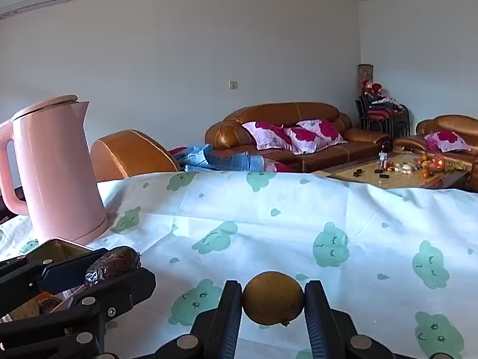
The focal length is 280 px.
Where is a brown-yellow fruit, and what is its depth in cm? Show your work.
Position in the image: (272, 299)
Endpoints: (273, 271), (273, 325)
Size in pixels = 325 - 271 = 54 px
Actual size ~ 2.4 cm
Depth = focal length * actual size / size in pixels = 280 * 2.4 / 54 = 12.4 cm
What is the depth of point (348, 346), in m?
0.073
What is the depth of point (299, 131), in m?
2.701
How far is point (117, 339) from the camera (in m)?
0.200
